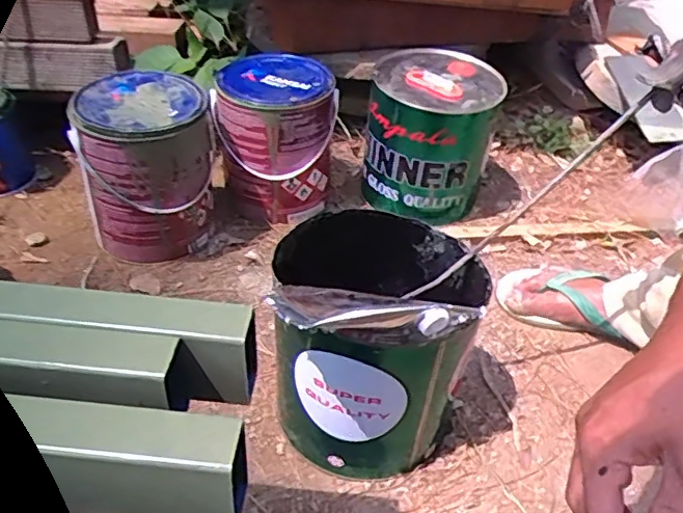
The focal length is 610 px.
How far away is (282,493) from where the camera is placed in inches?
23.70

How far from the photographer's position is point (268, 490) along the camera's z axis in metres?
0.604

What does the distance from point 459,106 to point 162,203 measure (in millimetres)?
407

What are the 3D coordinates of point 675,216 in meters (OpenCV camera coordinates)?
(0.523, -0.063, 0.962)

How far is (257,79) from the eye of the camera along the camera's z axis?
2.867 feet

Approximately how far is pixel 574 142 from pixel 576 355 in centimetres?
50.8

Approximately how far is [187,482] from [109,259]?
608 mm

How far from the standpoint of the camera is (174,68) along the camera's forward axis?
945 millimetres

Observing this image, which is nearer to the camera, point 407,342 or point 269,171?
point 407,342

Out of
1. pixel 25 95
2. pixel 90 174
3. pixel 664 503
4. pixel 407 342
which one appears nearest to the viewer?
pixel 664 503

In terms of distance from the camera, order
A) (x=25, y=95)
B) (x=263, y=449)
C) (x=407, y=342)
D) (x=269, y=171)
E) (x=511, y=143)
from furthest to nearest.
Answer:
(x=511, y=143) > (x=25, y=95) > (x=269, y=171) > (x=263, y=449) > (x=407, y=342)

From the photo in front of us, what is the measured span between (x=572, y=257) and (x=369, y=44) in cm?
47.1

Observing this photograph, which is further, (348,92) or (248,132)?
(348,92)

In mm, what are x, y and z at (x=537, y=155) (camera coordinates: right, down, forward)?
(346, -179, 1085)

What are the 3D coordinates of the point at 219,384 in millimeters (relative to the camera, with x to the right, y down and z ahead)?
(-71, 74, 356)

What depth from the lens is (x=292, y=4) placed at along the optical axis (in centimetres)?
89.1

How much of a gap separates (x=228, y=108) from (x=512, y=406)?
0.515m

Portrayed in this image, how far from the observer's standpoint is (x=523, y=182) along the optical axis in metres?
1.049

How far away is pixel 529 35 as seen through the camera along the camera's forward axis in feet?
3.603

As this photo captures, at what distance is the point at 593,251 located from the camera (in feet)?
2.971

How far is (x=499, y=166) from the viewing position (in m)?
1.071

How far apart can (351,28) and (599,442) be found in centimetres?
79.1
